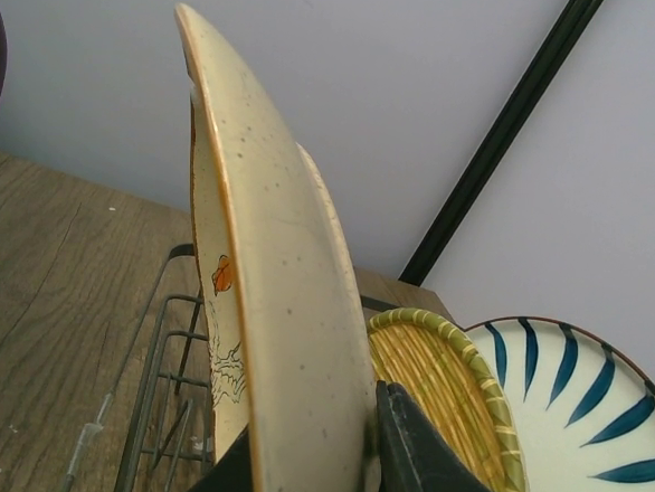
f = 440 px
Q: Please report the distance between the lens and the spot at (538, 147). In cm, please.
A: 61.7 cm
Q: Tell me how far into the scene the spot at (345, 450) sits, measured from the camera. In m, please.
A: 0.073 m
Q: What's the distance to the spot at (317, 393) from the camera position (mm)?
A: 70 mm
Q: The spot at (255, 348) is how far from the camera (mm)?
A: 61 mm
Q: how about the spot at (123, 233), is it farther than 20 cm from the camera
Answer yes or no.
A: yes
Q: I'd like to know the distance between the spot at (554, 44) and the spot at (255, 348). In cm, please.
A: 71.3 cm
